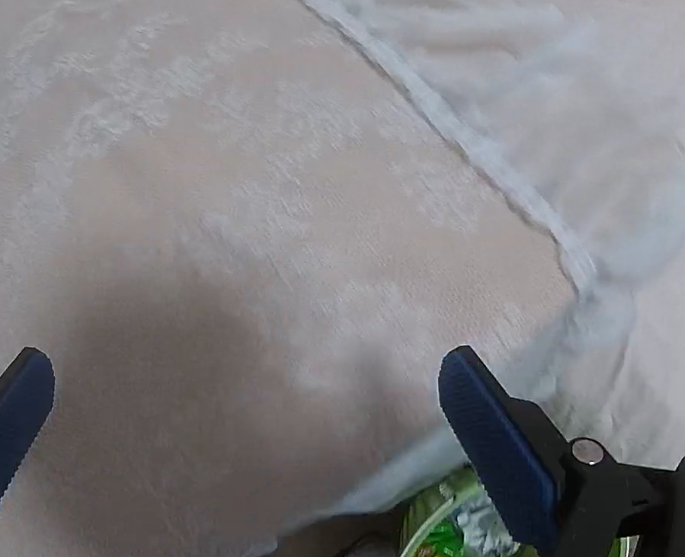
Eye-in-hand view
Operator: Estimate depth: the spot at pixel (263, 348).
Robot: approximately 170 mm
Operator: Which would the camera see as farther away: the spot at pixel (326, 130) or the spot at pixel (446, 540)?
Robot: the spot at pixel (446, 540)
Operator: Say the depth of the spot at pixel (17, 205).
Robot: approximately 198 mm
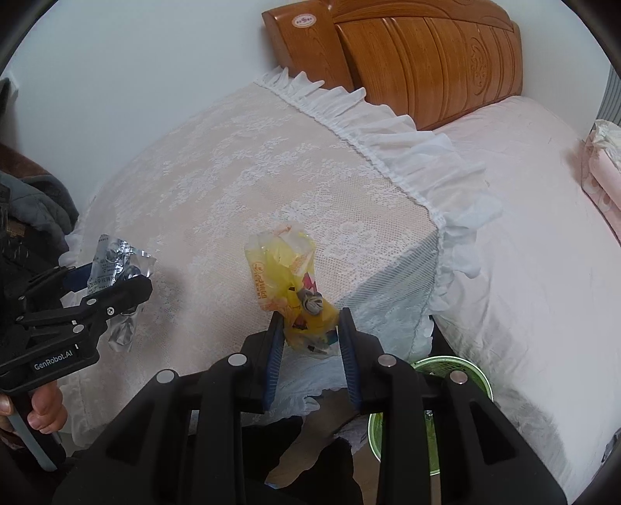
Operator: Estimate depth: the spot at pixel (252, 171).
Robot: approximately 302 mm
Operator: Which would the camera see as farther away: the spot at pixel (296, 417) or the spot at pixel (167, 147)?
Robot: the spot at pixel (296, 417)
Operator: Say the depth of the spot at pixel (325, 154).
Robot: approximately 283 mm
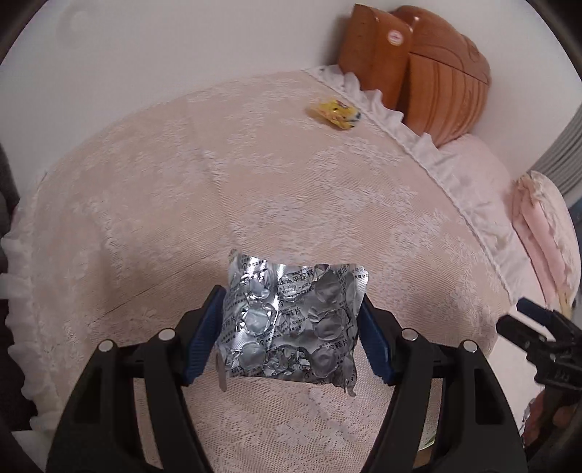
Operator: Estimate depth: the spot at pixel (208, 148).
Robot: approximately 247 mm
Operator: Which would the camera see as farther away: the spot at pixel (351, 281) or the spot at pixel (426, 254)?
Robot: the spot at pixel (426, 254)
Operator: Say the depth of the spot at pixel (178, 181).
Robot: approximately 221 mm
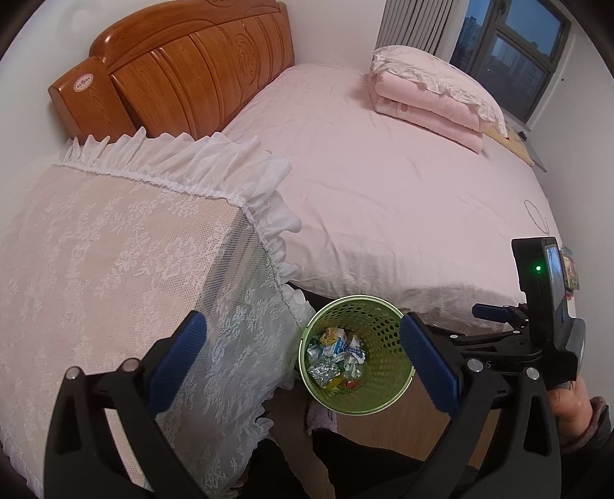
Operator: Estimate depth: the spot at pixel (223, 313).
Robot: approximately 249 mm
Operator: Which would the camera see as farther away: the spot at pixel (260, 342) or the spot at pixel (224, 114)?
Robot: the spot at pixel (224, 114)
Operator: Say the depth of the spot at pixel (130, 315).
Robot: approximately 183 mm
